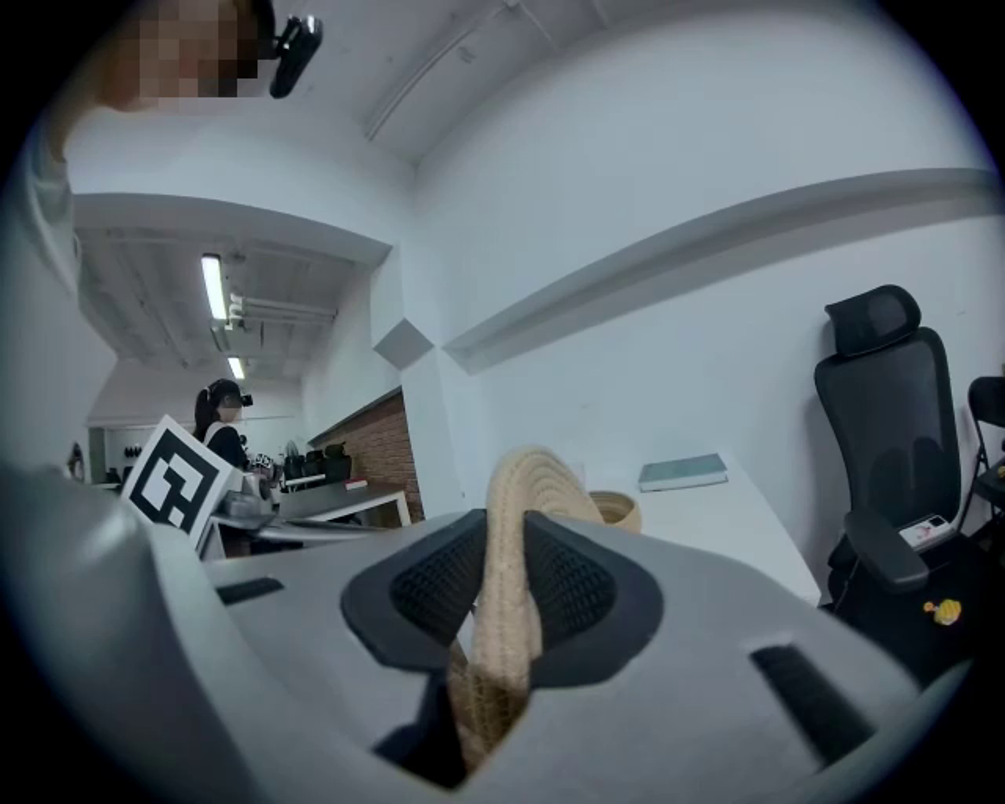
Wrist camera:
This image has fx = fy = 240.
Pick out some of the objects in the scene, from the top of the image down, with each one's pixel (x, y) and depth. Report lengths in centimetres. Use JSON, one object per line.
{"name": "black mesh office chair", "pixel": [313, 464], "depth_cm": 308.2}
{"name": "black mesh office chair", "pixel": [338, 465], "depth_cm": 235.7}
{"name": "black mesh office chair", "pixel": [292, 465], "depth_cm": 358.1}
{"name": "teal book", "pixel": [698, 470], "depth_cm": 55.0}
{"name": "gray desk", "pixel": [332, 501], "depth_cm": 127.8}
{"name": "woven basket", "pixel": [622, 511], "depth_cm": 42.2}

